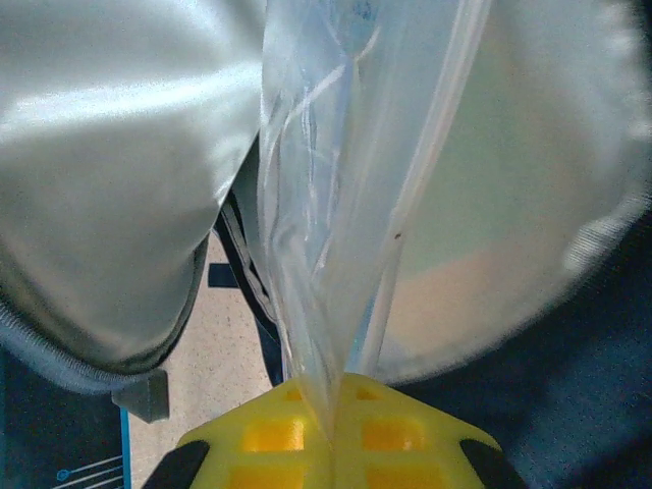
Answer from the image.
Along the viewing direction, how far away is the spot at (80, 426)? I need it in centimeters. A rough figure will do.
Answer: 73 centimeters
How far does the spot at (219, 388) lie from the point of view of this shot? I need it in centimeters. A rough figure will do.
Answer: 45 centimeters
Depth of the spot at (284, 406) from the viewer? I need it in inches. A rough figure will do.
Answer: 3 inches
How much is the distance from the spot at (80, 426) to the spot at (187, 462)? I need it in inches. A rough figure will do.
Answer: 34 inches
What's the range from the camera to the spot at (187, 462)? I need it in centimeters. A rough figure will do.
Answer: 6 centimeters
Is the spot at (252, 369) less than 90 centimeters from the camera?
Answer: Yes
